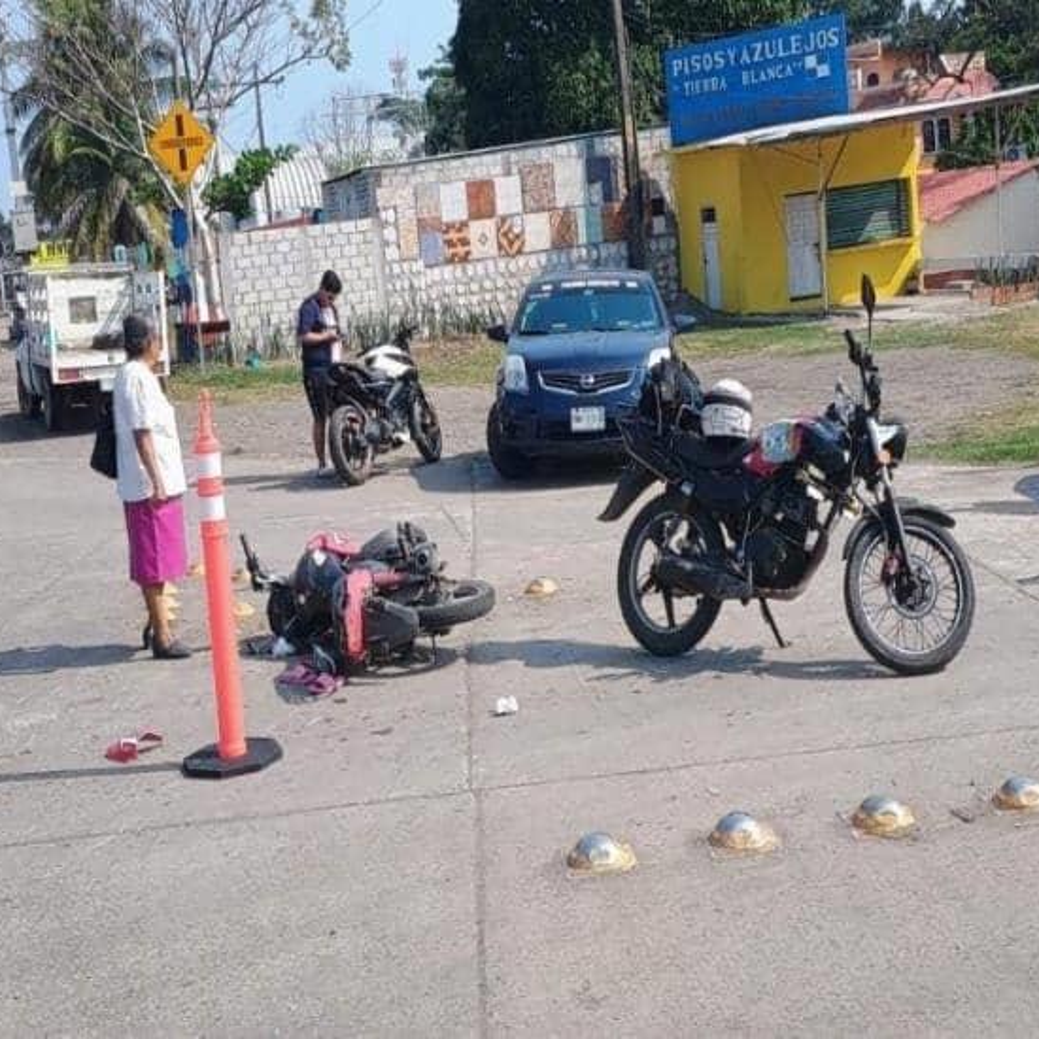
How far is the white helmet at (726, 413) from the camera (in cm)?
797.3
